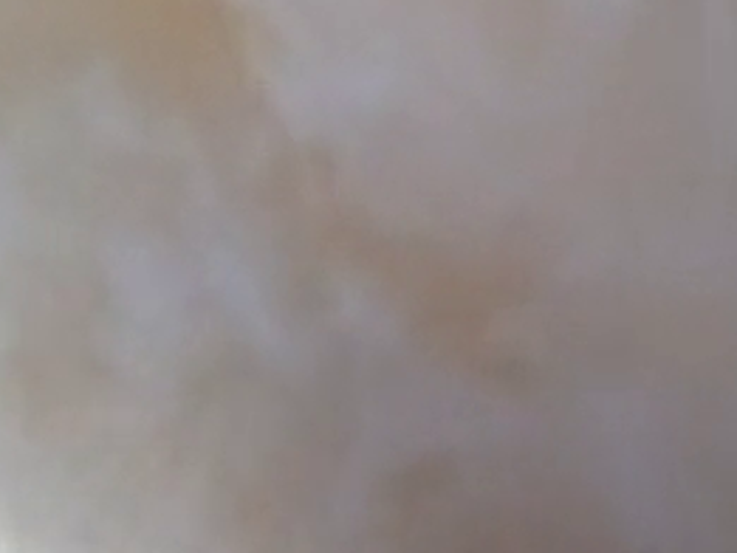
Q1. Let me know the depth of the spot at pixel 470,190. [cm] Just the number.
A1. 11.0

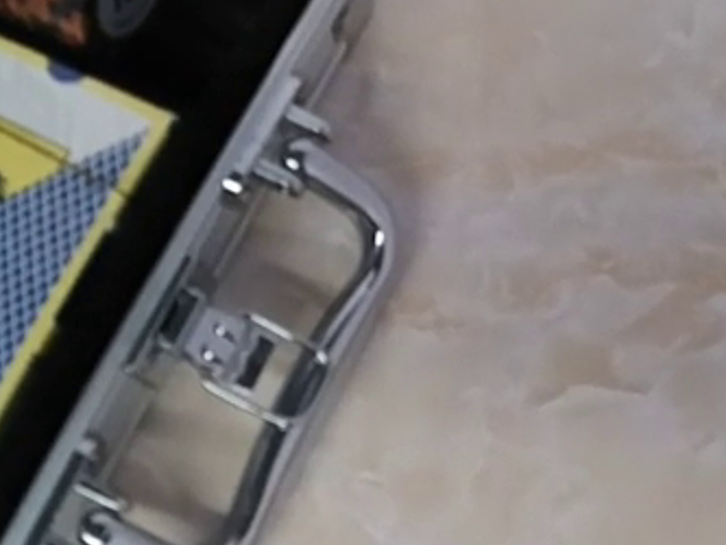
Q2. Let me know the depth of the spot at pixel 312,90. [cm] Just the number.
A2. 28.0

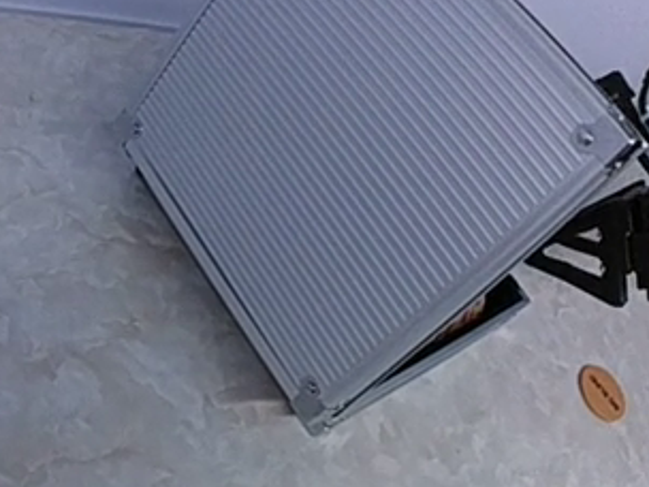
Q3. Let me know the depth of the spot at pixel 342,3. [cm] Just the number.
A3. 32.9

